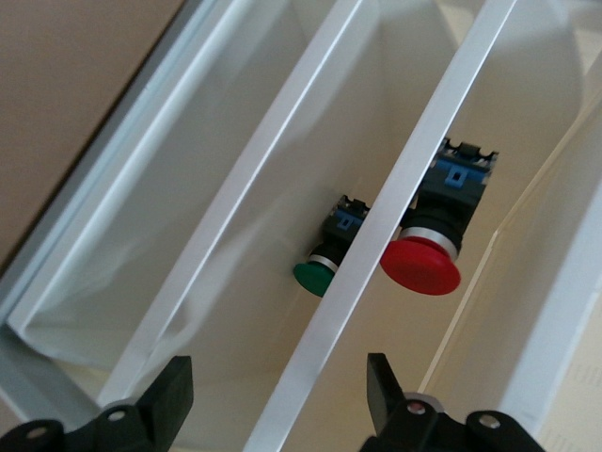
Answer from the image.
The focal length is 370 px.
(1) does the button at (425,257) fall within 0.13 meters of gripper tips
A) Yes
B) No
Solution: A
